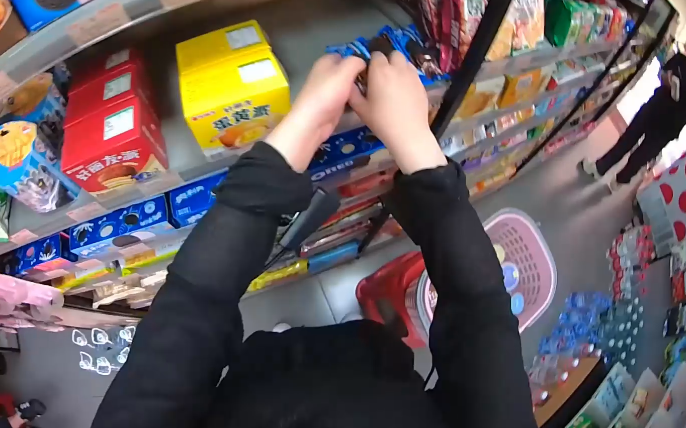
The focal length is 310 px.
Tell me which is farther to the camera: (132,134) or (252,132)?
(252,132)

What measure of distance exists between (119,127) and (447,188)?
33.2cm

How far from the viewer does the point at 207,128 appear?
0.919 ft

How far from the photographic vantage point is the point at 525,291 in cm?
82.8

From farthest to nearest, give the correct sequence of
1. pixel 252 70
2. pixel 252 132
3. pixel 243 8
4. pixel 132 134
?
pixel 243 8
pixel 252 132
pixel 252 70
pixel 132 134

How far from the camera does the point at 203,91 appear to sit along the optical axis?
26.6cm

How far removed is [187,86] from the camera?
0.876 ft

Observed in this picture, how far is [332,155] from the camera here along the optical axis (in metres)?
0.493

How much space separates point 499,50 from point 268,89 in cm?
35.9

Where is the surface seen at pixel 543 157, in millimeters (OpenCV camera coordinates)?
(1294, -305, 1637)

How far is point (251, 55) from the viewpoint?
287 mm

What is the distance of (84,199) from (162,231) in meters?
0.143

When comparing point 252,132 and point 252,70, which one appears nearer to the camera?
point 252,70

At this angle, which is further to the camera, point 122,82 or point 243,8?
point 243,8

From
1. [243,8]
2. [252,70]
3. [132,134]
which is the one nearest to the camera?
[132,134]

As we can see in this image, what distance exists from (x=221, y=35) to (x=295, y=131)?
0.169 m

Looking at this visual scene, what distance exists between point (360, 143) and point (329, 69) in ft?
0.769

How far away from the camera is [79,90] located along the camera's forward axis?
9.89 inches

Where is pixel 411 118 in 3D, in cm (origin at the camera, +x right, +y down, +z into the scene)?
(6.9, -9.2, 29.1)

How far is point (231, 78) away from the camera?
0.273 metres

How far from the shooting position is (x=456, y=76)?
366 millimetres

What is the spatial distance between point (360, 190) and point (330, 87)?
397 millimetres

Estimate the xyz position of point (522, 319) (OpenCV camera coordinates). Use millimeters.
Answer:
(533, 320, 757)
